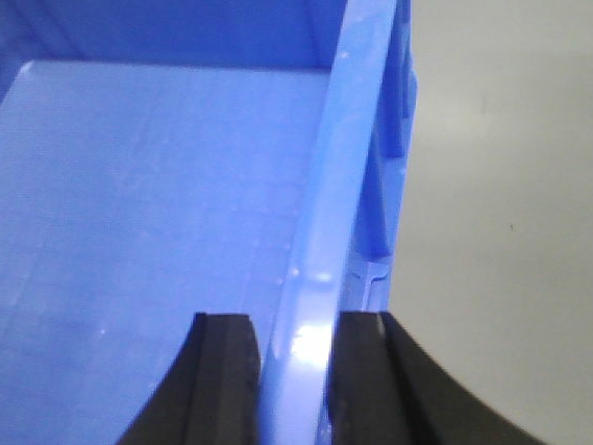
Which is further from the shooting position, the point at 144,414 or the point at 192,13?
the point at 192,13

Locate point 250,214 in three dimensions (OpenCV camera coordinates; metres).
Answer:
(-0.029, -0.005, 0.321)

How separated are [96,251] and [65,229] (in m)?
0.031

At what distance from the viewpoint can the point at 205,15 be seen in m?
0.334

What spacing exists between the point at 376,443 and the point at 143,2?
35.3 cm

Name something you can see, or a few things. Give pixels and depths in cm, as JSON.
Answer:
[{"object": "bin floor", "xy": [129, 215], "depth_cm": 33.6}]

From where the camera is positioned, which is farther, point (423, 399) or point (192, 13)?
point (192, 13)

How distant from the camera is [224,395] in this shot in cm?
8.8

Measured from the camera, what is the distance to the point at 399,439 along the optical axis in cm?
8.1

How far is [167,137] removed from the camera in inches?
13.99

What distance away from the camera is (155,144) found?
0.355 m

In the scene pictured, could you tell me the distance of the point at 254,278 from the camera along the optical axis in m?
0.300

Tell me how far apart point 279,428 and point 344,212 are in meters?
0.047

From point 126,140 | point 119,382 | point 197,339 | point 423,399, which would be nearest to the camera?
point 423,399

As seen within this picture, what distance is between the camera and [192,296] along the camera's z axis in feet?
1.000

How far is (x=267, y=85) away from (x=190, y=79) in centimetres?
6.5

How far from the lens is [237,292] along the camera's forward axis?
0.984 feet

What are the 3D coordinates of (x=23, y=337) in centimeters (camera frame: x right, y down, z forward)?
(-16.2, 6.8, 30.8)
